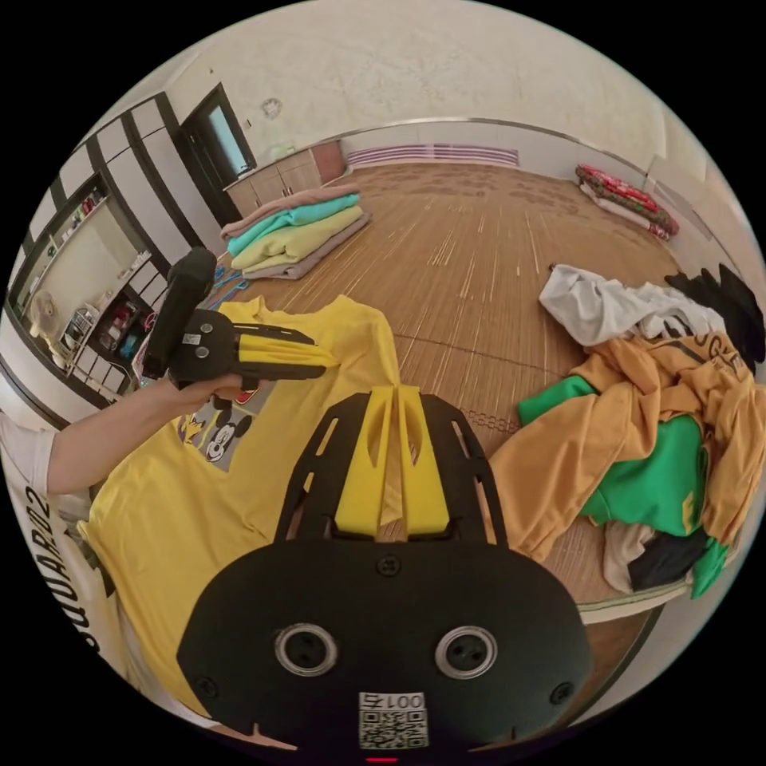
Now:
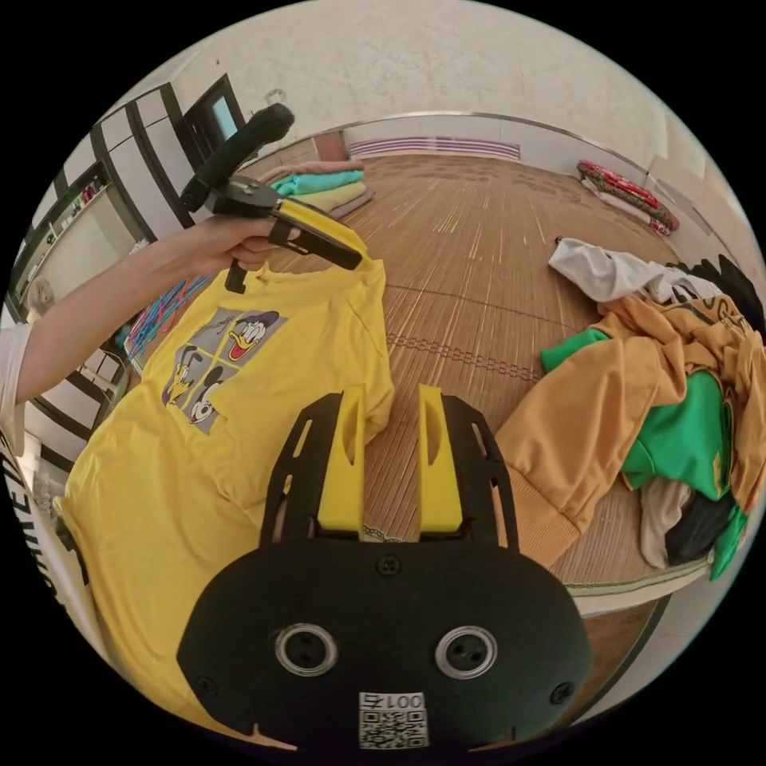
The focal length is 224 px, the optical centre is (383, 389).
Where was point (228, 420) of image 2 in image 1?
[243, 459]
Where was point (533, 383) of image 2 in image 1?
[507, 436]
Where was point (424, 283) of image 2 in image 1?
[415, 330]
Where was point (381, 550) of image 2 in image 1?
on the gripper
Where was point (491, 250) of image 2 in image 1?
[483, 286]
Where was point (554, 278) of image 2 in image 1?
[543, 316]
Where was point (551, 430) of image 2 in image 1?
[513, 485]
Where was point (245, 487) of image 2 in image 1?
[265, 521]
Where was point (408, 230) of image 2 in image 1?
[404, 263]
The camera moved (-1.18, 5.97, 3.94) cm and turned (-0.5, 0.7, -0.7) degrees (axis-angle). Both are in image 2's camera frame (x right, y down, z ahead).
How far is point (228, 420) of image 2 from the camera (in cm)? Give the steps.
Same point in image 1: (243, 459)
Lens distortion: too large to triangulate
Estimated depth ≈ 22.9 cm
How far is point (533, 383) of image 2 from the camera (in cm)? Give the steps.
Same point in image 1: (507, 436)
Lens distortion: too large to triangulate
Estimated depth ≈ 21.1 cm
